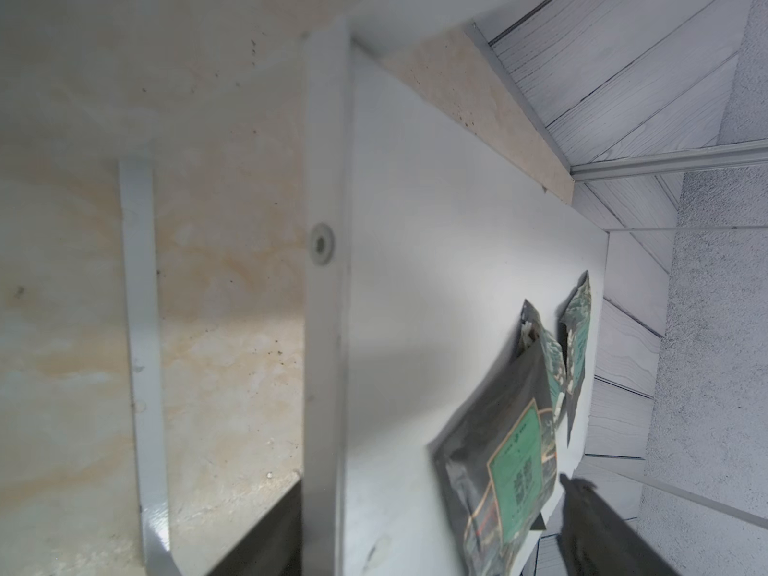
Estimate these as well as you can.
Aligning the TCP with the green label located at (514, 462) requires a shift to the right.
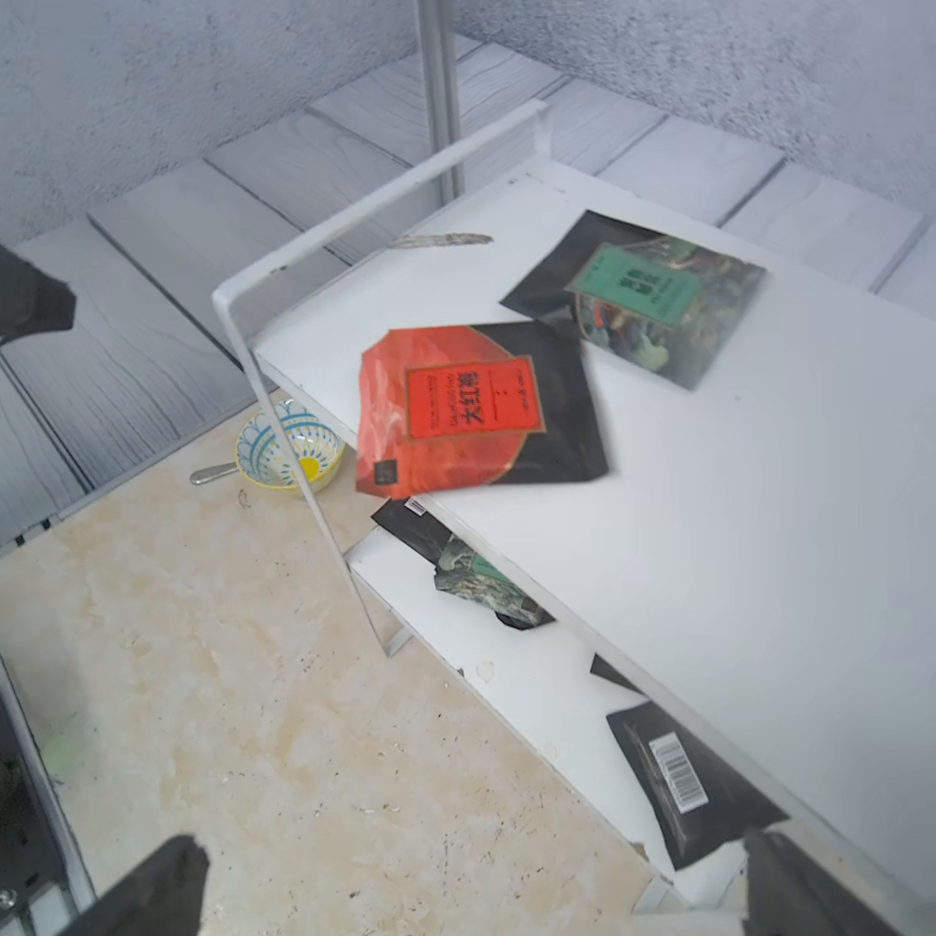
Aligning the TCP with the green label located at (631, 280) requires a shift to the right.
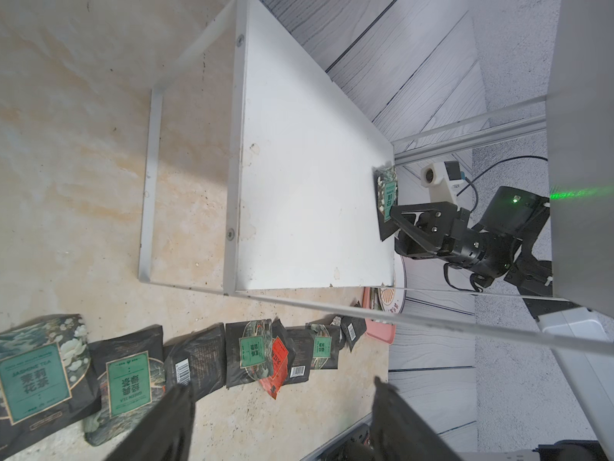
Aligning the TCP with the green label located at (33, 380) requires a shift to the left.
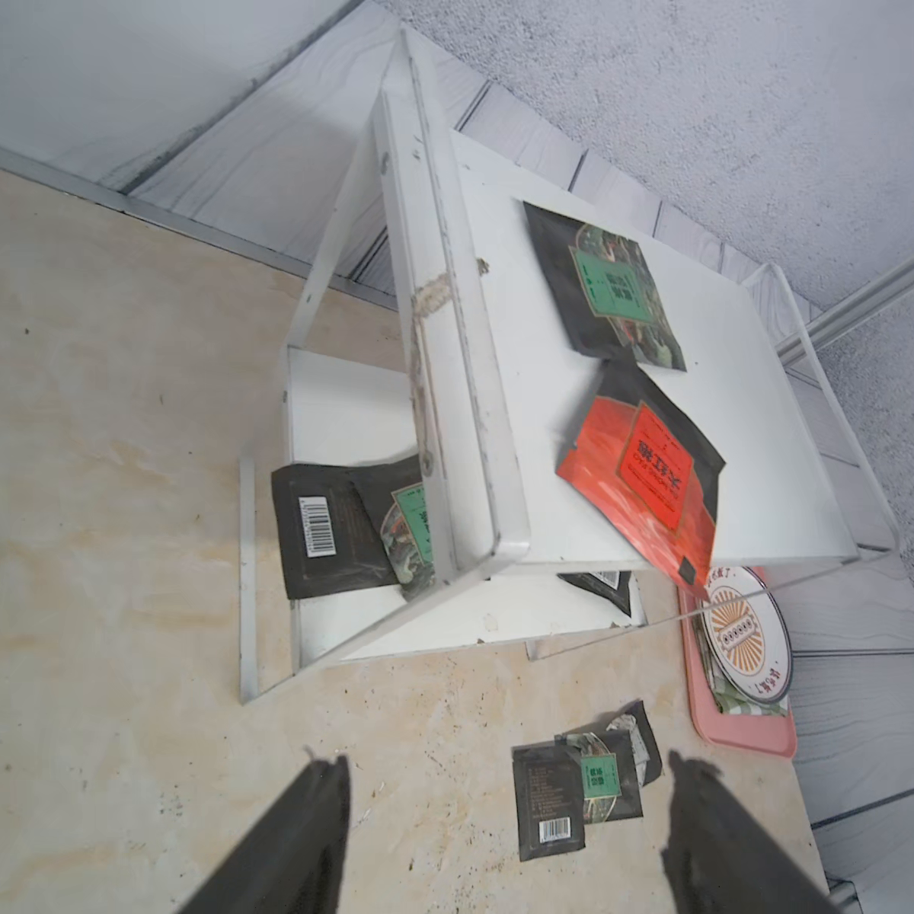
Aligning the TCP with the green label located at (612, 283) requires a shift to the right.
